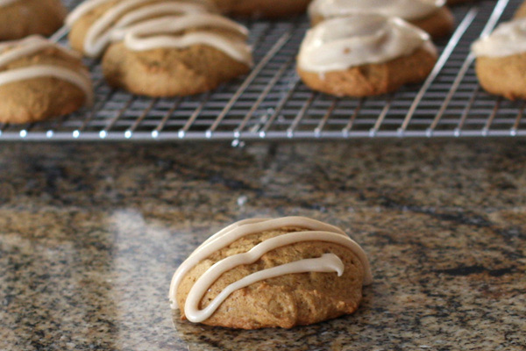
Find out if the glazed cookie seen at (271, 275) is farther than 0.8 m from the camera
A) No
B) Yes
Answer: A
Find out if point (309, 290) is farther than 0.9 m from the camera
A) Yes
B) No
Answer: B
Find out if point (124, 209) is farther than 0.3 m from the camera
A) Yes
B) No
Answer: A
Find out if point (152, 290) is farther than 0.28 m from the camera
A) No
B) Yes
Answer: B
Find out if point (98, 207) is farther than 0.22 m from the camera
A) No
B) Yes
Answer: B
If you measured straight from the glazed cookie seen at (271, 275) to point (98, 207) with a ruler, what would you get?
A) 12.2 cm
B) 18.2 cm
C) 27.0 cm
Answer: A
